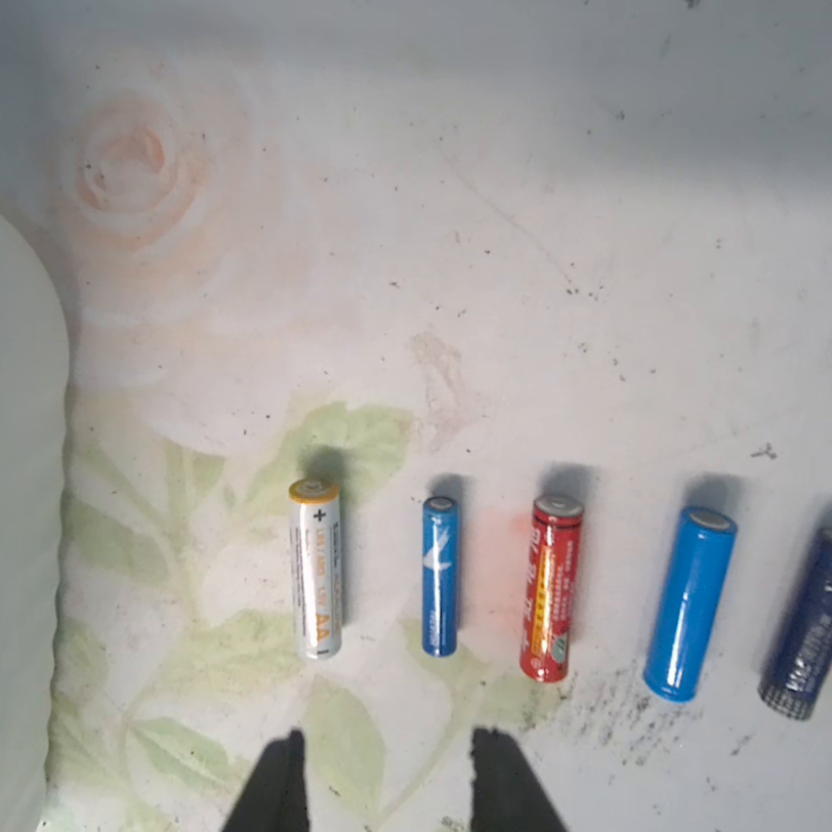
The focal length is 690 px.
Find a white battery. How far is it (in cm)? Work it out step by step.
Position in the image: (316, 569)
Opposite edges: (313, 474), (322, 656)
Size in pixels = √((322 − 313)² + (656 − 474)²) = 182 px
True size ≈ 5.1 cm
Distance from the camera = focal length × true size / size in pixels = 690 × 5.1 / 182 = 19.3 cm
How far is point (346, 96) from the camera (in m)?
0.176
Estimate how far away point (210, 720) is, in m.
0.227
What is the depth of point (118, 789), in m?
0.241
